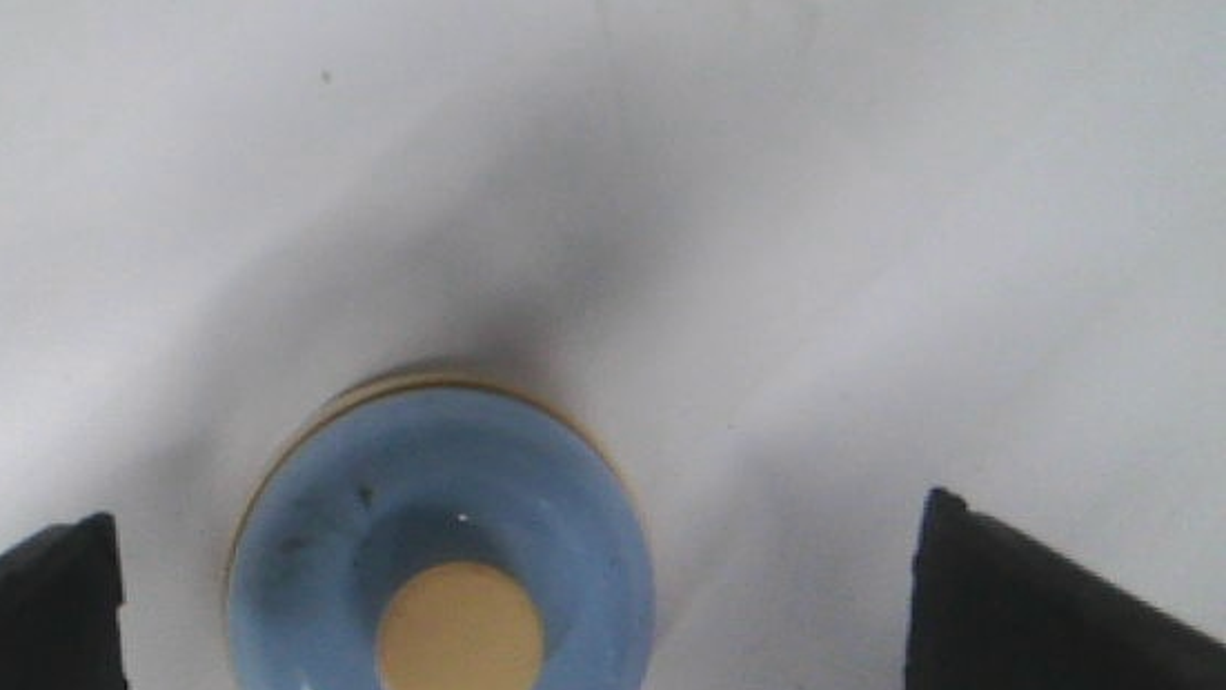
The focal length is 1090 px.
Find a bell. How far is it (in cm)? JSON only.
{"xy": [443, 628], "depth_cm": 12.7}
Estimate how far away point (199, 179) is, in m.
0.165
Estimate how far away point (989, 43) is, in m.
0.182
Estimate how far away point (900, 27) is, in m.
0.180
